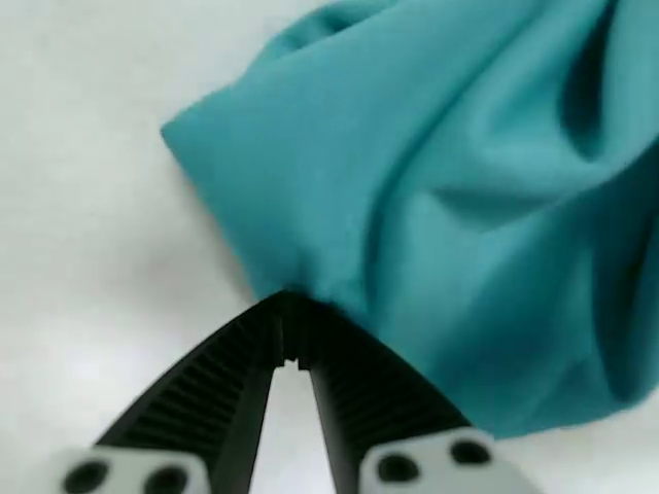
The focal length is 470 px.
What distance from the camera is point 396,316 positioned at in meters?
0.14

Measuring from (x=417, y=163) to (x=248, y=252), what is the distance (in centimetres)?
5.4

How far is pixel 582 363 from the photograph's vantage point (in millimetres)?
150

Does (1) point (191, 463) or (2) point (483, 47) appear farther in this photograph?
(2) point (483, 47)

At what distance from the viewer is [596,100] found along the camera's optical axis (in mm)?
117

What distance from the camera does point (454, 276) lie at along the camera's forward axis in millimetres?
136

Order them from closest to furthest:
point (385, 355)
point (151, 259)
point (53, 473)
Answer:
point (53, 473)
point (385, 355)
point (151, 259)

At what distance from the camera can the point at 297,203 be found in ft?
0.41

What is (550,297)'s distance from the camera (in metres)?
0.14

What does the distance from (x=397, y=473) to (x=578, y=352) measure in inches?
4.08

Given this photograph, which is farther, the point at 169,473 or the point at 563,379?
the point at 563,379

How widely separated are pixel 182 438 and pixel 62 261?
0.304 ft

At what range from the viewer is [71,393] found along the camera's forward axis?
17.7 cm

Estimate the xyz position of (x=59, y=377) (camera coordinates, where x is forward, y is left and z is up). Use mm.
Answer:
(172, 95, -50)

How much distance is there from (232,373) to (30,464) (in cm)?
15.9

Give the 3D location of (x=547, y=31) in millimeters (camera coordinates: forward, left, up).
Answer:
(110, -53, 49)

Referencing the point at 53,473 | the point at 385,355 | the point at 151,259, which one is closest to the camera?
the point at 53,473

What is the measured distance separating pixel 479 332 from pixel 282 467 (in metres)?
0.10

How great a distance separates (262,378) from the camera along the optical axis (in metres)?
0.10

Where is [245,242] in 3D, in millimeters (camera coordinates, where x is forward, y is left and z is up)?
(135, 21, 0)

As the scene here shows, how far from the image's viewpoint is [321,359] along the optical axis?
10.3 cm

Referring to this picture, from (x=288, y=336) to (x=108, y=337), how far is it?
8.0 cm

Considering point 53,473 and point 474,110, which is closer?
point 53,473
